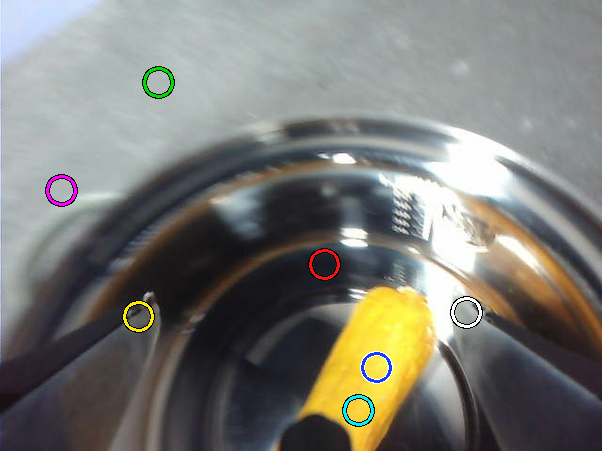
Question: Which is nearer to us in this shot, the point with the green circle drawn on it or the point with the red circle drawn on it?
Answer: The point with the red circle drawn on it.

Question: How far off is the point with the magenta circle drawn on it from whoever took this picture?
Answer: Approximately 377 mm.

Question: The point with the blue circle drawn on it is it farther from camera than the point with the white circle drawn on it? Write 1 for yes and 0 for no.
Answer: 1

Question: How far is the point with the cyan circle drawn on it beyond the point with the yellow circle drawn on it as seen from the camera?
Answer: Approximately 63 mm.

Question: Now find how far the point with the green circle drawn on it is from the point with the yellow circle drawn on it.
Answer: Approximately 372 mm.

